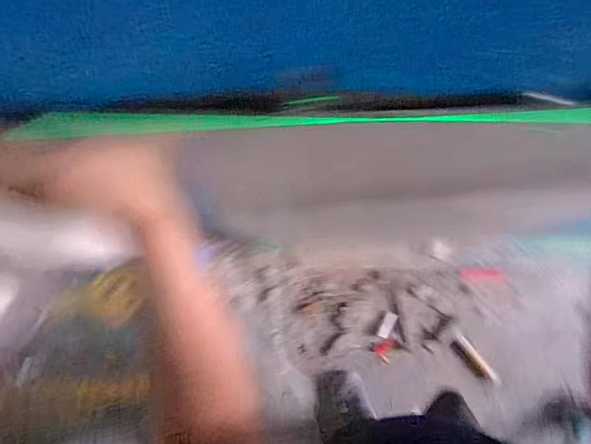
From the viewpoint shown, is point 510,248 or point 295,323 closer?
point 510,248

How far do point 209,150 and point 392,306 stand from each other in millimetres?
690

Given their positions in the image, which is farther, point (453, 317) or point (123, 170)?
point (453, 317)

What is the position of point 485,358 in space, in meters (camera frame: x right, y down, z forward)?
(0.566, 0.406, 1.237)

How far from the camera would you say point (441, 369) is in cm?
126.3

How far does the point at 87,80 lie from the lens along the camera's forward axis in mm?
629

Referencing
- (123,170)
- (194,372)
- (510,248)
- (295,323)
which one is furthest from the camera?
(295,323)

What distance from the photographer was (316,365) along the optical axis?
1.303 meters

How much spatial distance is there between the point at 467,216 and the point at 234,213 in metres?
0.671

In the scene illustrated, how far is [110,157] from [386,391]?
1166 millimetres

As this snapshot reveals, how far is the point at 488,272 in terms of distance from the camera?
1.239m

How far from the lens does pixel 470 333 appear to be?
4.127 ft

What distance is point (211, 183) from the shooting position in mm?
1239

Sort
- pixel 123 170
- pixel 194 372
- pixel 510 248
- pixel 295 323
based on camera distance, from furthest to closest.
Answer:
pixel 295 323
pixel 510 248
pixel 194 372
pixel 123 170

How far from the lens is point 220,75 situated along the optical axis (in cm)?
68.5

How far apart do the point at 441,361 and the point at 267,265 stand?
1.962ft

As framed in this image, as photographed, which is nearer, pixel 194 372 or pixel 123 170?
pixel 123 170

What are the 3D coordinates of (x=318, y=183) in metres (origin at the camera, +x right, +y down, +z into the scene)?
(0.072, -0.113, 1.298)

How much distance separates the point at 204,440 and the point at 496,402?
1.143 meters

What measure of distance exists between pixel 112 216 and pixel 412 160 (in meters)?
1.038

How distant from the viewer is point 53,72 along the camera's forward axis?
0.602 m

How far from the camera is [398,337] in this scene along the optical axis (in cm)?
128.8

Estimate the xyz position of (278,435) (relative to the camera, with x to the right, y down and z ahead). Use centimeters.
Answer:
(-4.7, 61.3, 124.2)
